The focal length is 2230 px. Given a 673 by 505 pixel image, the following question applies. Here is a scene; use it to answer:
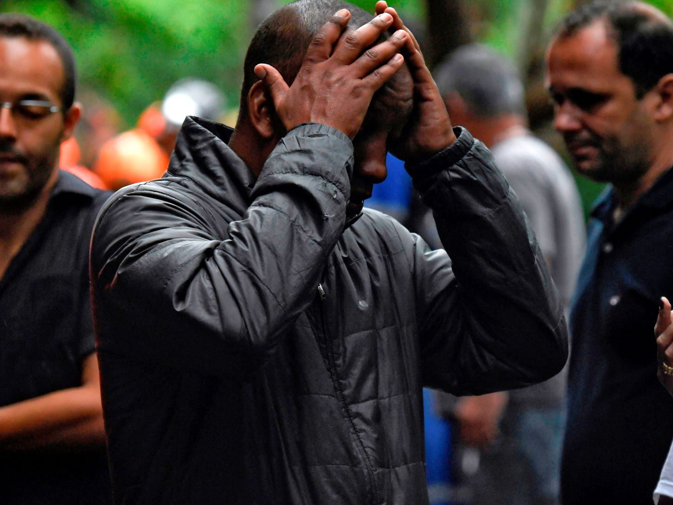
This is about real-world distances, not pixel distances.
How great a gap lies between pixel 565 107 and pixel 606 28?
31cm

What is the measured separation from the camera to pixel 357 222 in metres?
5.25

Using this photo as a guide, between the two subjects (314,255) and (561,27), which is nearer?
(314,255)

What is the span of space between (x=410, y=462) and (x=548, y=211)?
6893 mm

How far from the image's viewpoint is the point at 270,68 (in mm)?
4659

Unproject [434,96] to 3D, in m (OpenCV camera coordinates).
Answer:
(0.22, -0.34, 4.91)

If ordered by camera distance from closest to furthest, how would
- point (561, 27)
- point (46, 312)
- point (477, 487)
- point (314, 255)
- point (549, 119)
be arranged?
point (314, 255)
point (46, 312)
point (561, 27)
point (477, 487)
point (549, 119)

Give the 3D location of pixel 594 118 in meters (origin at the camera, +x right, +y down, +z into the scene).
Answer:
(0.89, -0.46, 7.65)

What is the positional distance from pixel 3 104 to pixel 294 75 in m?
2.69

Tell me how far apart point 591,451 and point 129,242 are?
2916 millimetres

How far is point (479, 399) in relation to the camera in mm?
11615

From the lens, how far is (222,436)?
4.46 meters

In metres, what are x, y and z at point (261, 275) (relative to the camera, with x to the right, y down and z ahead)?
(-0.14, 0.04, 4.21)

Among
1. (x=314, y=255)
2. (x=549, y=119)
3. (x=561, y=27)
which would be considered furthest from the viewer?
(x=549, y=119)

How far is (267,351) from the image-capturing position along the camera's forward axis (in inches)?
166

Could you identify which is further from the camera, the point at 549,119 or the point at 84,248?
the point at 549,119

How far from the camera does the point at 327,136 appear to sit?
4.47 metres

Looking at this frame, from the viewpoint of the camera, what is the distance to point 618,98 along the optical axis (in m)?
7.65

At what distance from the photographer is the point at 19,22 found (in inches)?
291

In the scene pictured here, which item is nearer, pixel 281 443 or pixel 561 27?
pixel 281 443

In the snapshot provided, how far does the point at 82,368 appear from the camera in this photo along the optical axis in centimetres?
655

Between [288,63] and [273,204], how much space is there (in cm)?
49

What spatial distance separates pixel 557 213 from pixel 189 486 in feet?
24.2
